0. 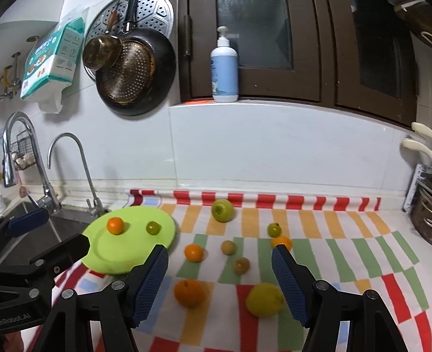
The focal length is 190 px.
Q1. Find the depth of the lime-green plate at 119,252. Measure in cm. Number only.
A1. 31.2

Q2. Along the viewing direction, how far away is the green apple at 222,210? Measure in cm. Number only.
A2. 39.0

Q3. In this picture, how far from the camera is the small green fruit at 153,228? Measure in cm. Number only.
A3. 35.7

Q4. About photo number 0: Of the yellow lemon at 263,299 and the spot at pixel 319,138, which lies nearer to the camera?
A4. yellow lemon at 263,299

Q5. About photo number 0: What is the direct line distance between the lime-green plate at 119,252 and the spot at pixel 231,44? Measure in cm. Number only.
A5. 54.3

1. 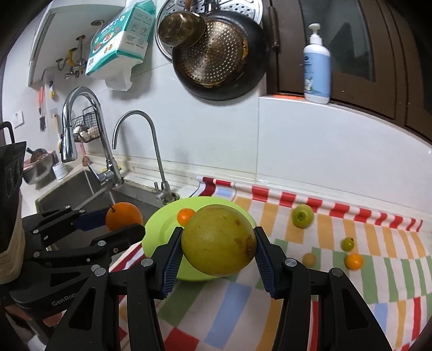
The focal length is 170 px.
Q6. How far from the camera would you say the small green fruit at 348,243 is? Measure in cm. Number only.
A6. 23.6

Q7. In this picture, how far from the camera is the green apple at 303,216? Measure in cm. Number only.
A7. 30.2

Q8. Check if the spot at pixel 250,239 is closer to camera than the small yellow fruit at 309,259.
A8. Yes

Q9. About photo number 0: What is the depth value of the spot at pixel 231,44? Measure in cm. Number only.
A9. 40.2

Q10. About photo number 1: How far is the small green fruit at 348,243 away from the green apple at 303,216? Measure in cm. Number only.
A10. 11.6

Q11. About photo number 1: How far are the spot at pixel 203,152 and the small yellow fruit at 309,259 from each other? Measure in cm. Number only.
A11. 35.5

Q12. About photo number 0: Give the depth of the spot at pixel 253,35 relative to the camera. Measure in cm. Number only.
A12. 38.1

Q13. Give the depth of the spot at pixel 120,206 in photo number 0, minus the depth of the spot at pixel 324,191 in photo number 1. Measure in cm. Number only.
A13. 15.4

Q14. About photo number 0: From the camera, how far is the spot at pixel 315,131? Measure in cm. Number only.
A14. 38.0

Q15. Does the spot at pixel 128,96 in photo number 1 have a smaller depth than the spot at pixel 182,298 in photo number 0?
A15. No

